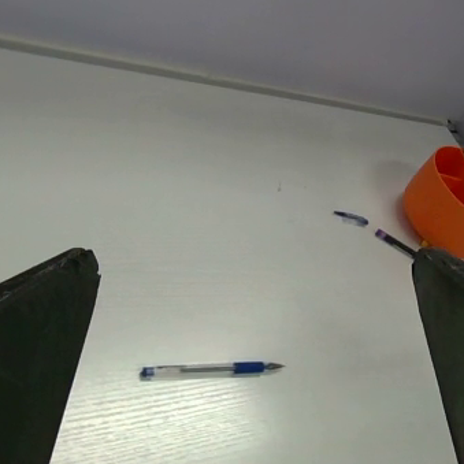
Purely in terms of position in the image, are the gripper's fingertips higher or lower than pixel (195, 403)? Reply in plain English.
The gripper's fingertips are higher in the image.
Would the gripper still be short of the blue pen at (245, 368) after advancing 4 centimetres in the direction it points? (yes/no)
yes
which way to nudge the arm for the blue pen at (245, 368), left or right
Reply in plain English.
Compared with the jaws, the blue pen at (245, 368) is off to the left.
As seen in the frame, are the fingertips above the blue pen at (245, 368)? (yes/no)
Yes.
